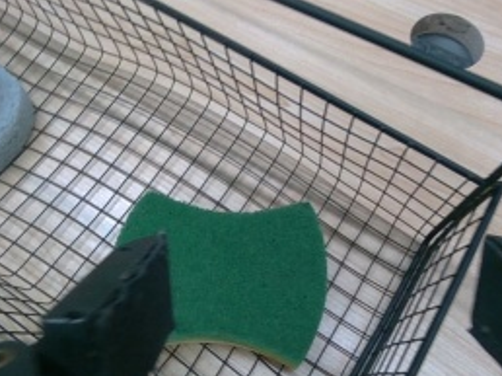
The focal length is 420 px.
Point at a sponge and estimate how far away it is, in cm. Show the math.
Pixel: (250, 281)
Opposite edges: (216, 342), (225, 212)
Size in the image = √((225 - 216)² + (342 - 212)²) = 130 px
Physical size ≈ 5.9 cm
Distance = focal length × physical size / size in the image = 420 × 5.9 / 130 = 19.1 cm
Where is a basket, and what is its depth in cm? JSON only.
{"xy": [174, 115], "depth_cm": 25.8}
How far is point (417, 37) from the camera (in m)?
0.294
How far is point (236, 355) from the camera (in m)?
0.207
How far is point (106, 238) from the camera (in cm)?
23.0
